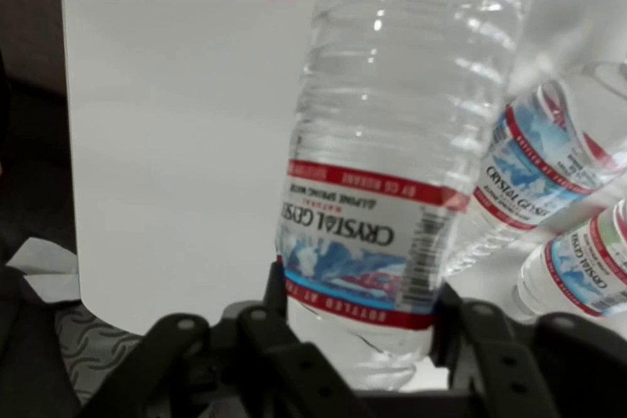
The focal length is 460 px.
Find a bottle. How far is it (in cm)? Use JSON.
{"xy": [407, 68], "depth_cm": 11.7}
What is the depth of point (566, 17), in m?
0.229
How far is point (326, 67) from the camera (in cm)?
12.8
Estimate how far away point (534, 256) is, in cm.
34.4
